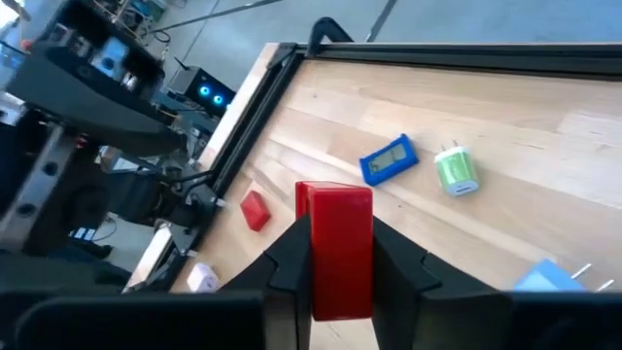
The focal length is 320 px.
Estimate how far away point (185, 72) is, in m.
2.463
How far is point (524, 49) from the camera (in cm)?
29.5
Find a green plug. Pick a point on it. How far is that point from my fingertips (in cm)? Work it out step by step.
Where the fingertips would meet: at (340, 227), depth ≈ 10.9 cm
Green plug: at (455, 167), depth ≈ 28.1 cm
Forward = object depth − fingertip depth = 28.1 − 10.9 = 17.2 cm
Right of the fingertips ≈ 12.0 cm
Down from the fingertips ≈ -2.3 cm
Distance = √(forward² + right² + down²) = √(17.2² + 12.0² + (-2.3)²) = 21.1 cm
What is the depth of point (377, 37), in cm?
185.9
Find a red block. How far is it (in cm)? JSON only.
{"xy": [334, 247], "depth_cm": 8.3}
